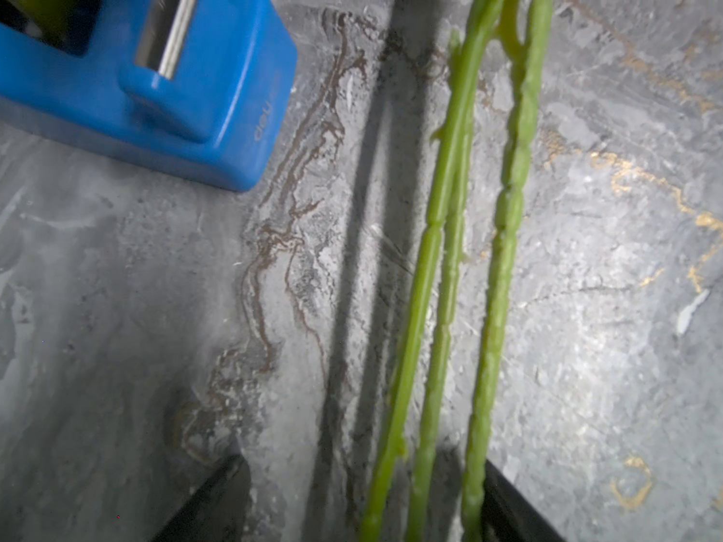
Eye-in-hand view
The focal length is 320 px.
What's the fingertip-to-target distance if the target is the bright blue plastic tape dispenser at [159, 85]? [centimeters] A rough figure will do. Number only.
10
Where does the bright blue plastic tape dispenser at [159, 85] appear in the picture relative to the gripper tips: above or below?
above
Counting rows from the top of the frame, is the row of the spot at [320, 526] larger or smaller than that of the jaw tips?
larger
